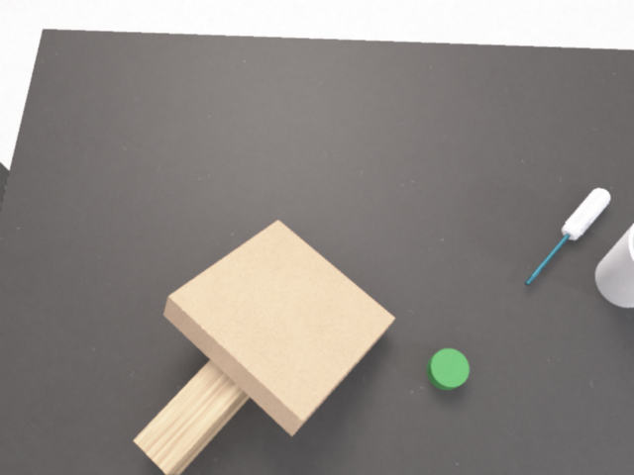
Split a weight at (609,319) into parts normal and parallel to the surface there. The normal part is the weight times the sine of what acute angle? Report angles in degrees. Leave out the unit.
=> 90
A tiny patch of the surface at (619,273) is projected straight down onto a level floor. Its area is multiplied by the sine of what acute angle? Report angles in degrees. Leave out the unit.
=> 8
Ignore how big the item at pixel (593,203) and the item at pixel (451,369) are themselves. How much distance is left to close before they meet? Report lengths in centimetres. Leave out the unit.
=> 10.9
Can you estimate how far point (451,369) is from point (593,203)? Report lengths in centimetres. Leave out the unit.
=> 25.1
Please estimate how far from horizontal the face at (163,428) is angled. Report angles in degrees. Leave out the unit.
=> 0
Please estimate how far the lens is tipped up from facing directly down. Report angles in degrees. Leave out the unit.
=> 22
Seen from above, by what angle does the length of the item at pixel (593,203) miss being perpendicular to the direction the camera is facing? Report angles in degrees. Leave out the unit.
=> 47
